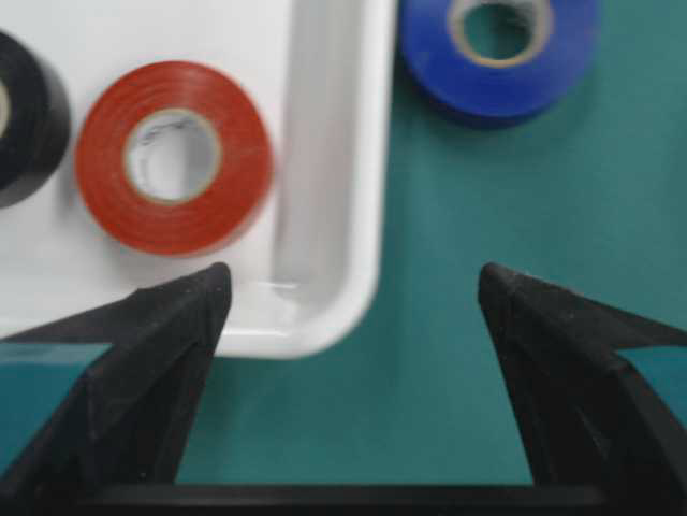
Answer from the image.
The surface at [526, 384] and the surface at [609, 72]: which one is nearer to the camera? Tell me briefly. Answer: The surface at [526, 384] is in front.
The surface at [524, 412] and the surface at [477, 119]: which one is nearer to the camera? Tell me briefly. Answer: The surface at [524, 412] is in front.
the camera and the surface at [71, 311] more than 10 cm apart? Return a boolean. Answer: true
Is the surface at [237, 366] less than 20 cm away from where the picture was taken? Return a boolean. Answer: false
how far apart the surface at [237, 366] and the surface at [524, 412]
Roughly is fine. Tell me briefly. Answer: Just about 15 cm.
I'd like the distance from the camera to the surface at [391, 288]. Roughly is fine. Tell me briefly. Answer: It's about 27 cm away.
